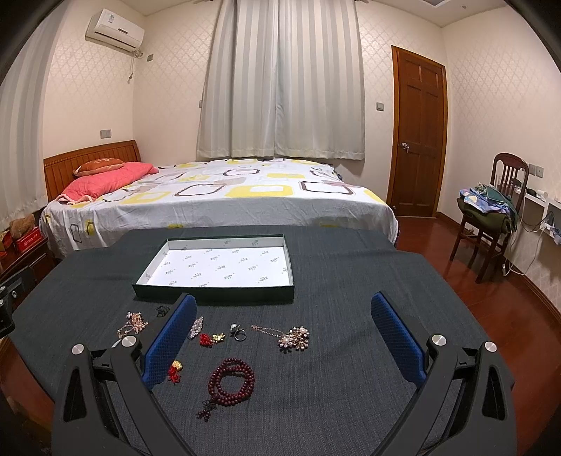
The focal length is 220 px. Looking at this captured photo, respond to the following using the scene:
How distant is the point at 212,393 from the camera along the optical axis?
0.21 m

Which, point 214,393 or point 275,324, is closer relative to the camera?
point 214,393

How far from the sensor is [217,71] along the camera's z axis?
1.58 metres

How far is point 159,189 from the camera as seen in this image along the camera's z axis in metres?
1.01

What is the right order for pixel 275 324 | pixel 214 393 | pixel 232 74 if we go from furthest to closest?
pixel 232 74 > pixel 275 324 > pixel 214 393

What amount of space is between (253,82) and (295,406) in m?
2.22

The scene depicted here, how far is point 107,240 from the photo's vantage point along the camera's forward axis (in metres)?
0.76

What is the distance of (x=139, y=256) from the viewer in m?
0.51

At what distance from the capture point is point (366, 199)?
2.519 ft

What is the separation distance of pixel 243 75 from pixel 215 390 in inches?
87.44

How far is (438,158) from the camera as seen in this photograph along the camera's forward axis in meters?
1.98

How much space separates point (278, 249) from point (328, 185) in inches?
21.03

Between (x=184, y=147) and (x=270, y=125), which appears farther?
(x=184, y=147)

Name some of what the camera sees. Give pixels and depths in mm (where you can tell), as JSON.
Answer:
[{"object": "wooden door", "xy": [417, 137], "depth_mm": 1886}, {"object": "ring", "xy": [238, 332]}, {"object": "dark red bead bracelet", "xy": [231, 380]}, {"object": "red knot charm", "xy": [174, 371], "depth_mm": 226}, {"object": "rose-gold chain", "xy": [133, 323]}, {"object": "flower brooch necklace", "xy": [293, 338]}]

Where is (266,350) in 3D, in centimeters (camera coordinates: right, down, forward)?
(-2.5, 16.9, 28.4)

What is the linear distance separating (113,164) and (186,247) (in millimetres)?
1409

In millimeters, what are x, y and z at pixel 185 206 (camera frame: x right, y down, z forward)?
(-370, -108, 746)

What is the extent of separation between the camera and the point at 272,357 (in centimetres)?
27.2
